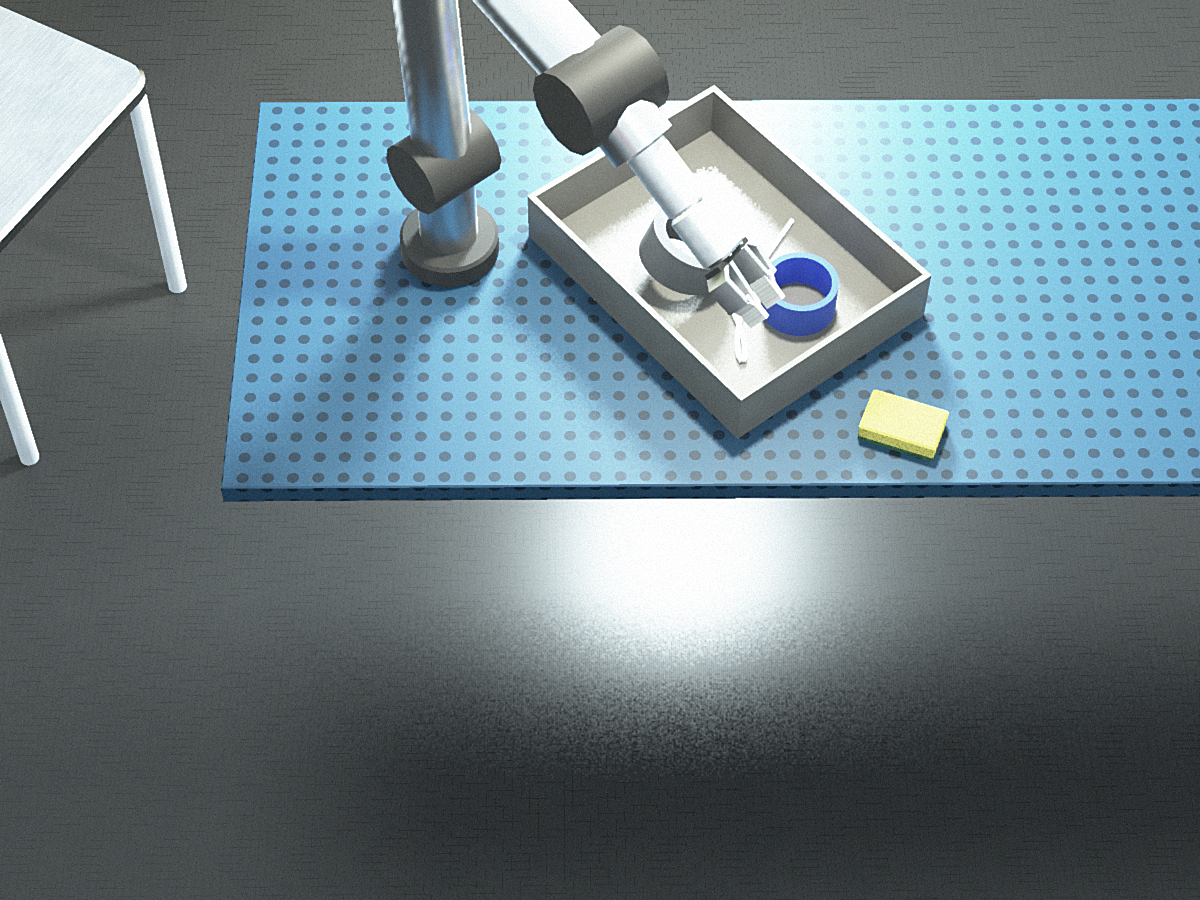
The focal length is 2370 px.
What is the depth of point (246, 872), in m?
3.14
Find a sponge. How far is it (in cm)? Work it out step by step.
Location: (902, 425)
Edge pixels: (864, 413), (941, 437)
Size in pixels = sqrt((941 - 864)^2 + (437 - 413)^2) = 81 px
Real size ≈ 9.4 cm
Depth = focal length * real size / size in pixels = 2370 * 9.4 / 81 = 275.0 cm
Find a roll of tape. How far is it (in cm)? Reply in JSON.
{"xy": [809, 275], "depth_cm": 290.3}
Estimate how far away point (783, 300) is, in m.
2.90
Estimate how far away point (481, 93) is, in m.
3.98
